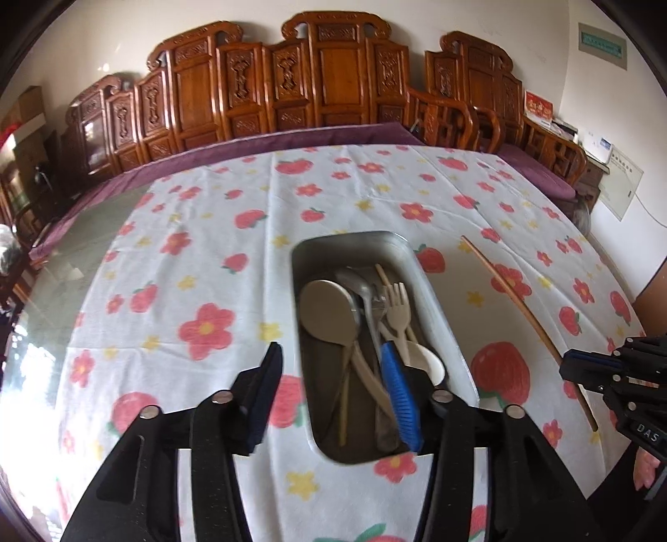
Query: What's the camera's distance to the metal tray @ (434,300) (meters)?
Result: 0.209 m, roughly.
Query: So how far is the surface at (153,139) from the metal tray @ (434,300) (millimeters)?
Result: approx 1461 mm
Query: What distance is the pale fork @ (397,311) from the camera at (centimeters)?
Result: Maybe 25.5 cm.
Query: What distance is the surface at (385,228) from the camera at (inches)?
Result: The surface at (385,228) sits about 14.1 in away.
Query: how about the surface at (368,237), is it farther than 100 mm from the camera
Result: yep
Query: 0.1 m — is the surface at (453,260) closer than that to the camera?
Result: nope
